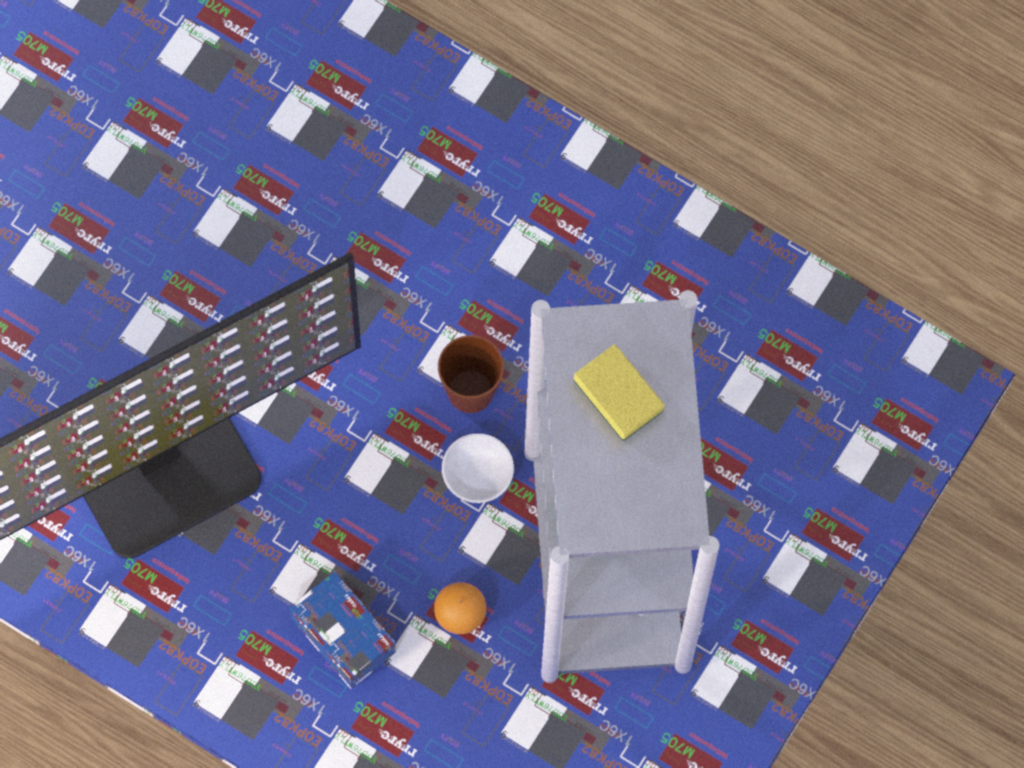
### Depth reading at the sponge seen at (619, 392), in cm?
479 centimetres

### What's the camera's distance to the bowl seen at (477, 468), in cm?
543 centimetres

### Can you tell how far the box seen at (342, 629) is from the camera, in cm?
530 centimetres

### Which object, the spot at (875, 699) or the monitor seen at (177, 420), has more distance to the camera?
the spot at (875, 699)

